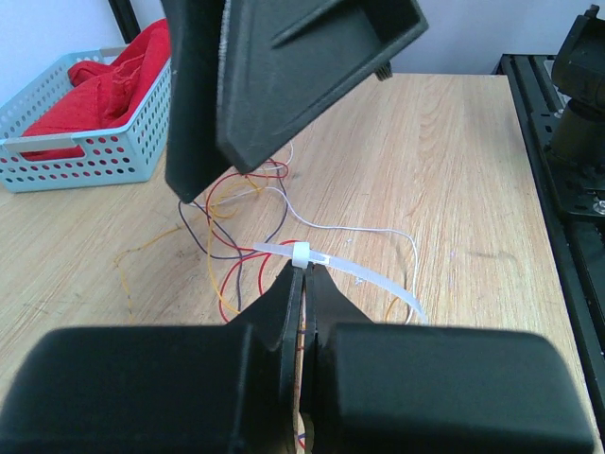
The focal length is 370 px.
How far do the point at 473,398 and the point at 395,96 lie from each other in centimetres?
60.7

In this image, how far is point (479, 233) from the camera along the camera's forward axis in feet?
1.20

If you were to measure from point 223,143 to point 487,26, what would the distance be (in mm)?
703

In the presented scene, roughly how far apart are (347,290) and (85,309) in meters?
0.24

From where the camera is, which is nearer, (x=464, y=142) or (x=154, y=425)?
(x=154, y=425)

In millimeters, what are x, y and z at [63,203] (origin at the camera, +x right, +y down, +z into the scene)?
(-302, -30, 462)

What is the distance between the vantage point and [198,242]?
1.281 feet

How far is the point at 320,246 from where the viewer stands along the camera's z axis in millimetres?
371

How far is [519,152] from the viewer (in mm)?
449

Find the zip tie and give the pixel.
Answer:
(301, 253)

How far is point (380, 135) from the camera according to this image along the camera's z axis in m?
0.50

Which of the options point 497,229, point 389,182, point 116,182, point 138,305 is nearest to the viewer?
point 138,305

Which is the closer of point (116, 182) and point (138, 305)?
point (138, 305)

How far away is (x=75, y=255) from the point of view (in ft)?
1.29

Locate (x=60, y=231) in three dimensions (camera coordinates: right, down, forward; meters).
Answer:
(-0.281, 0.004, 0.424)

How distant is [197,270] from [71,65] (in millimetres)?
512

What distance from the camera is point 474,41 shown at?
0.64 metres

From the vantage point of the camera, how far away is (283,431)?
0.06m
